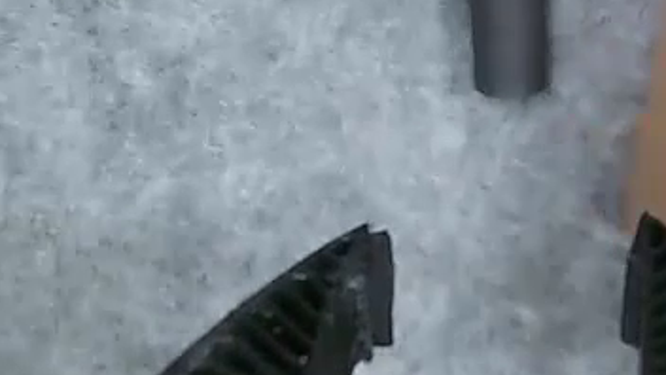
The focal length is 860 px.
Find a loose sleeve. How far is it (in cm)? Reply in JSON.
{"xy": [509, 12], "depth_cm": 18.6}
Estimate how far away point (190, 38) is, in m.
0.20
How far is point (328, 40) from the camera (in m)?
0.20
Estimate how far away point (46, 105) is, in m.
0.20
